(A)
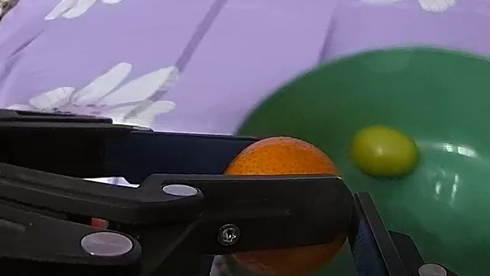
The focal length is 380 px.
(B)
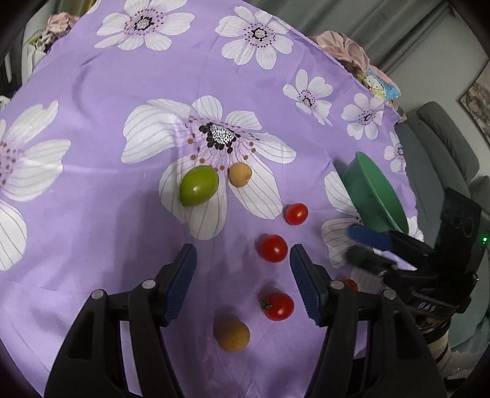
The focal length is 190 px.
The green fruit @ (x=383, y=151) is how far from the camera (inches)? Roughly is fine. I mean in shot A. About 9 inches.
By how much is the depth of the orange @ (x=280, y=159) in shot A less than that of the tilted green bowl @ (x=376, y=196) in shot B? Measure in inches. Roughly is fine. 5 inches.
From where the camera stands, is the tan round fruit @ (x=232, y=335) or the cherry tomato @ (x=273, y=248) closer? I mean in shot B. The tan round fruit.
